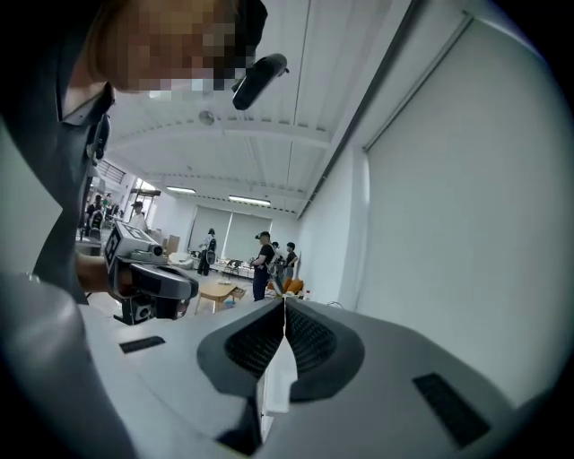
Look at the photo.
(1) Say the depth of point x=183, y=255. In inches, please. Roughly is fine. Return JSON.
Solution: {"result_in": 151}
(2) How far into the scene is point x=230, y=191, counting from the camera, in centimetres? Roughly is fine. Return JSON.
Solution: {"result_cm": 358}
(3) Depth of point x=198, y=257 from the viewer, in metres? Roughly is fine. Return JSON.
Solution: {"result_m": 4.04}
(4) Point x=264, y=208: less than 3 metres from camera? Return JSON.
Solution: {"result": false}
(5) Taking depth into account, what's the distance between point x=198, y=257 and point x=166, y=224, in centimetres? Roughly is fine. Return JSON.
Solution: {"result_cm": 173}
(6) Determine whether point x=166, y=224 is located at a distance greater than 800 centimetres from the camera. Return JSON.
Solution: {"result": false}
